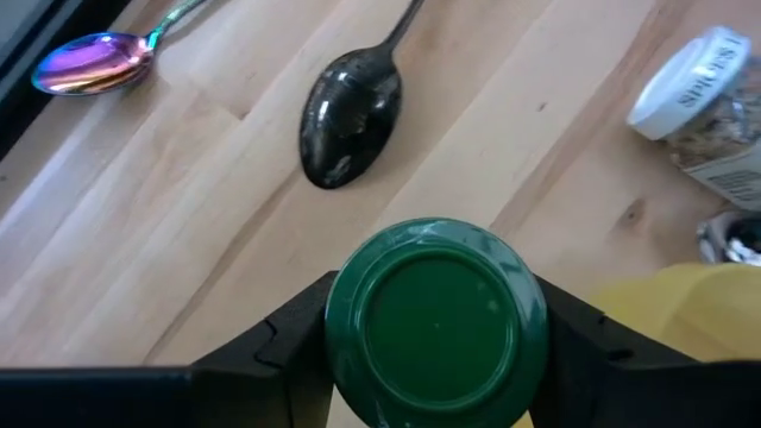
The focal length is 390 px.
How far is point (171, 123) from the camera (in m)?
0.201
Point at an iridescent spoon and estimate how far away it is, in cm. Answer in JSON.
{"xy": [96, 60], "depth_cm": 19.2}
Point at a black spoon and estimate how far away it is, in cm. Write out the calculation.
Position in the image: (346, 117)
Edge pixels: (320, 74), (401, 105)
Apparent size = √((401 - 320)² + (105 - 74)²) = 87 px
True size ≈ 4.1 cm
Depth = focal length × true size / apparent size = 390 × 4.1 / 87 = 18.4 cm
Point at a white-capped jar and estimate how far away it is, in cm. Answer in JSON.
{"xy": [703, 101], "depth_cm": 14.1}
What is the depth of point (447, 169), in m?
0.185
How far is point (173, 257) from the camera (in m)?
0.195
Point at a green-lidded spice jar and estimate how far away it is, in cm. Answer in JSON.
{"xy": [434, 320], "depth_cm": 7.4}
